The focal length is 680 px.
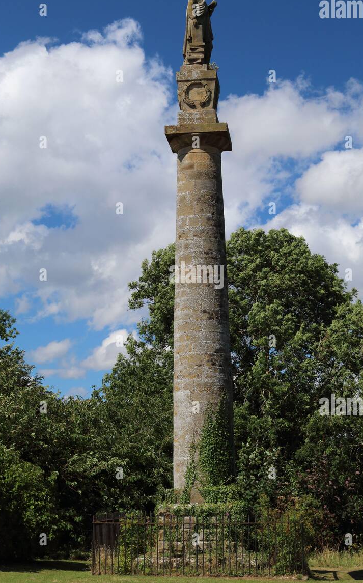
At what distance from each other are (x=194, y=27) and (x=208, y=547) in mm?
13452

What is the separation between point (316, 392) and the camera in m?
27.1

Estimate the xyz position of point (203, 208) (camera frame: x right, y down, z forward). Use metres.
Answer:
(0.56, -2.11, 17.33)

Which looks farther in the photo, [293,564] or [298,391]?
[298,391]

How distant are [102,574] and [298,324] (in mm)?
17827

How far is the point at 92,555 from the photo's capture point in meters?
14.9

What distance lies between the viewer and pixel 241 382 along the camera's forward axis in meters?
27.2

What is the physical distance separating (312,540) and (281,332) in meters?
9.16

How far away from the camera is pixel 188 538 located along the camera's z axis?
48.4 ft

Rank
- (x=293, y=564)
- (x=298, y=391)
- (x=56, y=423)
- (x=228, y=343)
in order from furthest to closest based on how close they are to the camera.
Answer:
(x=298, y=391)
(x=56, y=423)
(x=228, y=343)
(x=293, y=564)

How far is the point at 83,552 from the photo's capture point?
70.6ft

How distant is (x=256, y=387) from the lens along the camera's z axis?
2675 centimetres

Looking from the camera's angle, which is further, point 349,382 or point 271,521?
point 349,382

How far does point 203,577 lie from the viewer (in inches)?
549

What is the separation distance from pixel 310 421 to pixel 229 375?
8749mm

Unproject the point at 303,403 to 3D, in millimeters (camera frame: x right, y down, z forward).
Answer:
(4797, 4378, 26589)

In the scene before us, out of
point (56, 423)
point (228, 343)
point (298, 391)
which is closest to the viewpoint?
point (228, 343)

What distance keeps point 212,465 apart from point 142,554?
2496 mm

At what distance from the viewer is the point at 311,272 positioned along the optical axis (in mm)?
30701

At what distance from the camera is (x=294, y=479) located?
22.3 meters

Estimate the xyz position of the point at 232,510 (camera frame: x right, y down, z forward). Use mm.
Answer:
(1129, 4819, 14880)

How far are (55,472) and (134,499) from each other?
419 centimetres

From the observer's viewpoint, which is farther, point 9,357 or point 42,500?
point 9,357
